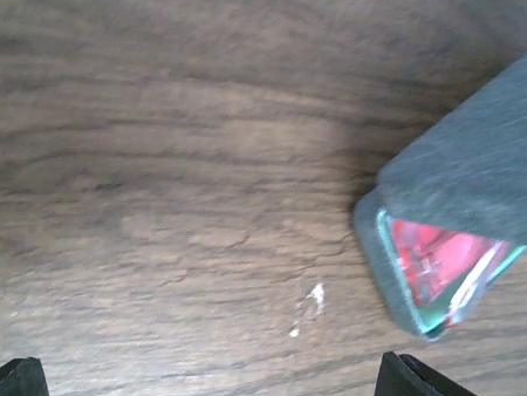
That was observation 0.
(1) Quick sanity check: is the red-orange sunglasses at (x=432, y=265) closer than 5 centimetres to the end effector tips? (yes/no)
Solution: No.
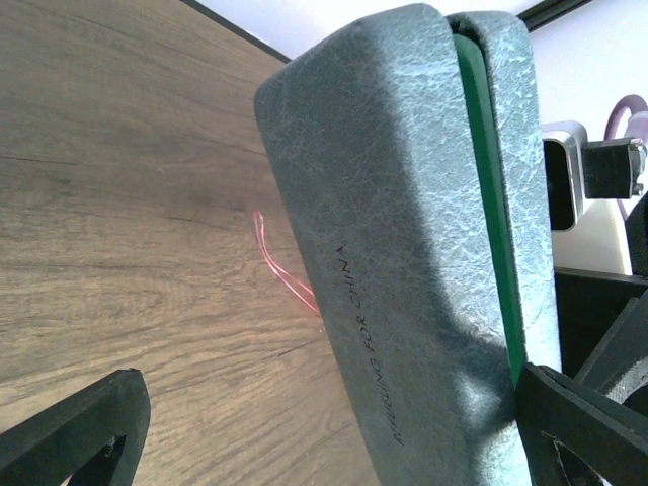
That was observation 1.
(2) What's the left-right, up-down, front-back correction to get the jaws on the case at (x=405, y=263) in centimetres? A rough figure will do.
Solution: 2 centimetres to the right, 3 centimetres up, 1 centimetre forward.
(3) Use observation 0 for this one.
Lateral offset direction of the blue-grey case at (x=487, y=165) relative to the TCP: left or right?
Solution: Right.
